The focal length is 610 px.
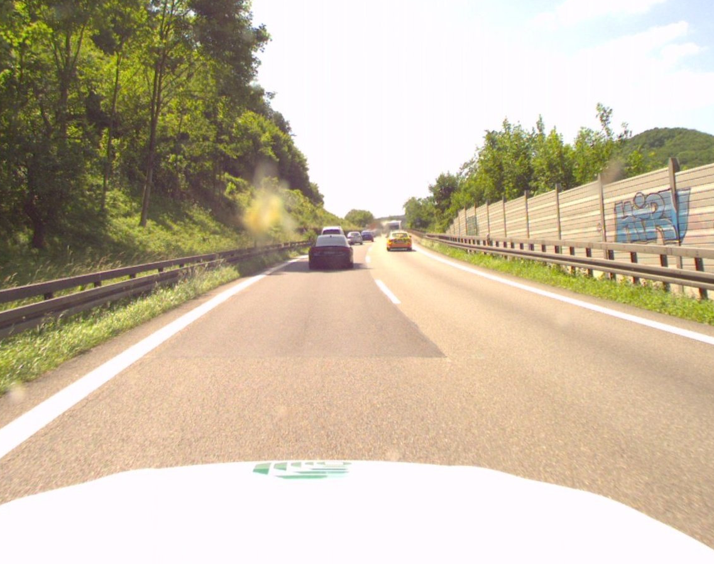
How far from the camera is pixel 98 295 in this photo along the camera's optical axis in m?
10.0

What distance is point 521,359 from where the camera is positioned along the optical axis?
773cm

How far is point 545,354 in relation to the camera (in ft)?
26.1

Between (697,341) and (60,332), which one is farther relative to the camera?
(697,341)

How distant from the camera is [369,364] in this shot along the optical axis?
7.14 meters

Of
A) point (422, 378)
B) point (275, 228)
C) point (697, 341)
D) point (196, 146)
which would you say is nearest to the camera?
point (422, 378)

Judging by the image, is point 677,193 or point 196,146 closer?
point 677,193

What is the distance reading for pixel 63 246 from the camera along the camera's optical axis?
24830mm

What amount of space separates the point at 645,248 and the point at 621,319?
4001 millimetres

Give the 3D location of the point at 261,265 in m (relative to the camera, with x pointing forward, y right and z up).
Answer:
(26.30, -4.28, 0.72)

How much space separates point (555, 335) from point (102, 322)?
6.78 meters

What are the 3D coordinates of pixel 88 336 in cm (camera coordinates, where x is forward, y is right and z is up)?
(819, -375, -74)

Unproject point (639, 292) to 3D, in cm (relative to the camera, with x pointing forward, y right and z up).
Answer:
(1397, 599, -17)

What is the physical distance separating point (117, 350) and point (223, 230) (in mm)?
34539

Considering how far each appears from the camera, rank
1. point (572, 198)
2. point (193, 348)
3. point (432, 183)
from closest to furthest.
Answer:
point (193, 348), point (572, 198), point (432, 183)

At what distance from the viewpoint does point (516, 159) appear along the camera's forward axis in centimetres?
3671

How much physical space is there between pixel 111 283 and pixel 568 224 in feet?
55.1

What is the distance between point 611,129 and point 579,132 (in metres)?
3.09

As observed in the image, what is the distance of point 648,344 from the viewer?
8.99m

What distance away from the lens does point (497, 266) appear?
24.8 m

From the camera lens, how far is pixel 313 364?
7.10 meters

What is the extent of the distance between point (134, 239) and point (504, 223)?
18.9m

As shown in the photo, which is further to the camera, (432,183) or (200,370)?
(432,183)
